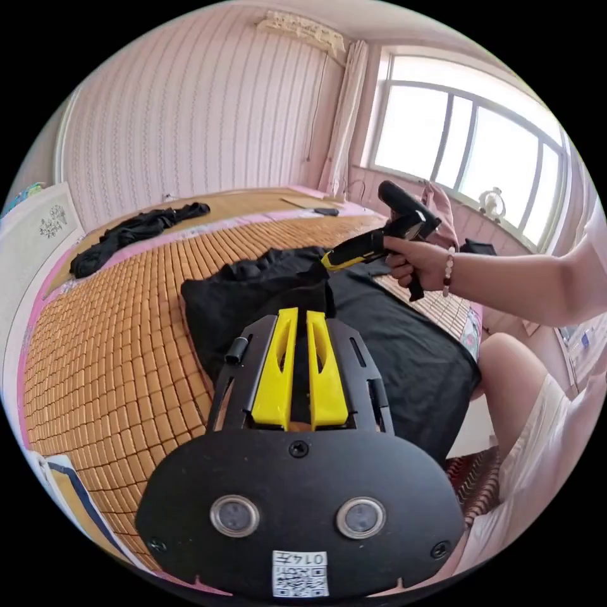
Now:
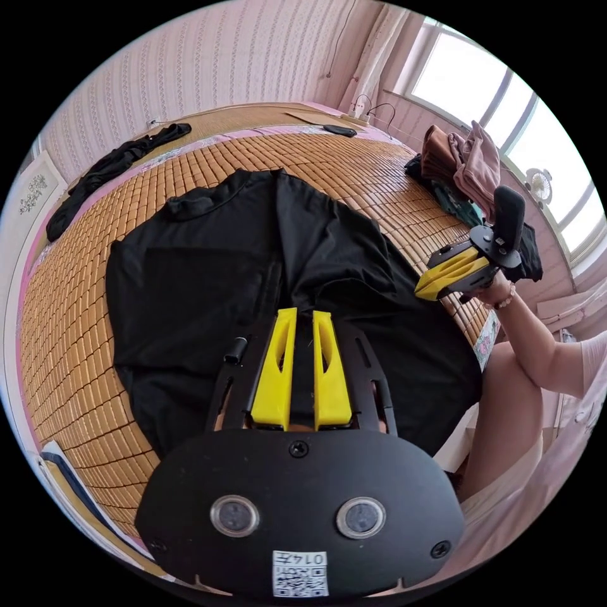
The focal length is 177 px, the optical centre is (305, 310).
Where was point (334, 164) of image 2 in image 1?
[331, 240]
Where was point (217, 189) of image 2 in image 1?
[259, 259]
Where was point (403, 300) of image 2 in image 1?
[398, 317]
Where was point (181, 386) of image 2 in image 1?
hidden
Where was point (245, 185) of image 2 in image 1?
[279, 257]
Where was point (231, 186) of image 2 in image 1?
[269, 257]
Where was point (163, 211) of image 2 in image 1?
[221, 270]
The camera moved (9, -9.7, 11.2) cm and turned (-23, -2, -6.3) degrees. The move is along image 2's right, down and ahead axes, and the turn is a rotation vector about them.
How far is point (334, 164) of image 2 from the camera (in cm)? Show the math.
In image 1: (331, 240)
Lens distortion: too large to triangulate
Depth by eye ≈ 41.1 cm
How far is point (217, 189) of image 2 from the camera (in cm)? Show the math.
In image 1: (259, 259)
Lens distortion: too large to triangulate
Depth by eye ≈ 29.2 cm
